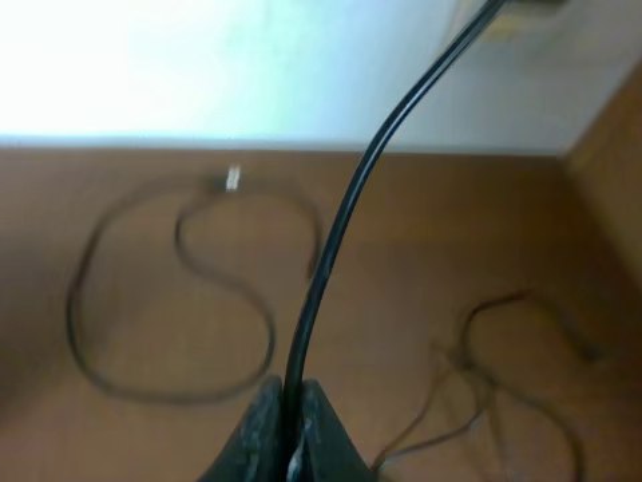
Input: Give the 3D distance separating the spot at pixel (639, 267) and the spot at pixel (460, 450). Report lengths in m. Return JSON.
Output: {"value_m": 0.314}
Input: How far from the camera would you say the spot at pixel (448, 26) is? Report lengths in m. Return JSON.
Output: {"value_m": 0.451}
Input: Which one is deeper in the image, the spot at pixel (641, 143) or the spot at pixel (256, 335)? Return JSON.
Output: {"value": "spot at pixel (641, 143)"}
Input: distance from camera to the spot at pixel (639, 267)? Report lengths in m. Return JSON.
Output: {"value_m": 0.502}
Input: what depth is the spot at pixel (141, 225) at
Report lengths in m. Return JSON.
Output: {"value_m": 0.450}
Input: Please report the distance between the lens and the spot at pixel (460, 450). Report lengths in m. Return JSON.
Output: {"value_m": 0.361}
Input: The spot at pixel (482, 201) — depth? Report lengths in m. Return JSON.
Output: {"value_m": 0.531}
Input: Not the pixel distance, the real one: how far is the spot at pixel (141, 225) from the spot at pixel (448, 26)? Report lengths in m. Return JSON.
Output: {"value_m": 0.381}
